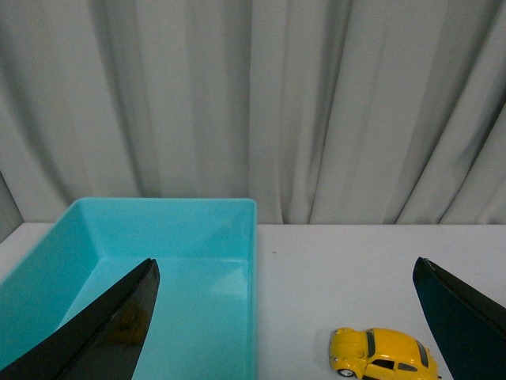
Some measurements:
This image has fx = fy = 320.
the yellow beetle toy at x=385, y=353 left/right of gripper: Right
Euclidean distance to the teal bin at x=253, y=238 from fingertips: 27 cm
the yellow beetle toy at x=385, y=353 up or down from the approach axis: Down
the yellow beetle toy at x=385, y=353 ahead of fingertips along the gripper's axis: 11 cm
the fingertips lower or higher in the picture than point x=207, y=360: Higher
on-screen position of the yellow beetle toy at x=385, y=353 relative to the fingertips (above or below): Below
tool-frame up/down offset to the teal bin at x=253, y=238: Down by 16 cm
